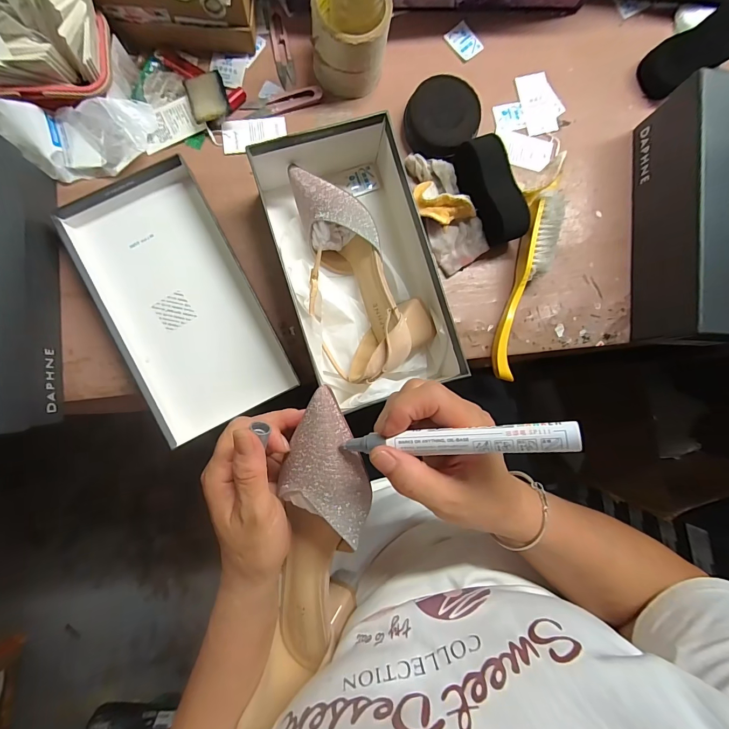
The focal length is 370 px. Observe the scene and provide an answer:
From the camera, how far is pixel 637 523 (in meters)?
0.983

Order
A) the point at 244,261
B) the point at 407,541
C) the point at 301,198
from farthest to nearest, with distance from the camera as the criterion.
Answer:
the point at 244,261, the point at 301,198, the point at 407,541

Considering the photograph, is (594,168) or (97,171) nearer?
(97,171)

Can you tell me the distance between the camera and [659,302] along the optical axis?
457mm

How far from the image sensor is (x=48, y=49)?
1.285 feet

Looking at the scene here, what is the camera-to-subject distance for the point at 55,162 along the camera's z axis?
43.0cm

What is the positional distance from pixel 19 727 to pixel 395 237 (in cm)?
159.6

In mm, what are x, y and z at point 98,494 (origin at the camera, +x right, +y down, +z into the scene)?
(-817, 399, 1104)

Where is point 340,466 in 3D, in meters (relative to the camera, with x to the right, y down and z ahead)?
(-0.016, 0.068, 0.246)

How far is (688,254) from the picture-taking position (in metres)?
0.425

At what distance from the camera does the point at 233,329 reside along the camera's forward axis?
0.454 m

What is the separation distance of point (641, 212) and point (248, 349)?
0.533 metres

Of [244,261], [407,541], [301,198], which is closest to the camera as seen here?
[407,541]

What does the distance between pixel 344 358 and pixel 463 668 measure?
0.295 metres

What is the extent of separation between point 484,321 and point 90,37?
534 millimetres

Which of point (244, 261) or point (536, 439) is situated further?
point (244, 261)

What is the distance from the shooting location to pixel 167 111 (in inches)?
17.68

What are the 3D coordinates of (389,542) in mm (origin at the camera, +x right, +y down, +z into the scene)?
(23, 172, 355)

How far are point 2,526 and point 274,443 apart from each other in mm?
1287

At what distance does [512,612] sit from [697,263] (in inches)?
16.38

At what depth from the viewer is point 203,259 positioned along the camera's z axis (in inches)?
17.88

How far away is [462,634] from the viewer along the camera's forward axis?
0.776 ft

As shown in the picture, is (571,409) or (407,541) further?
(571,409)
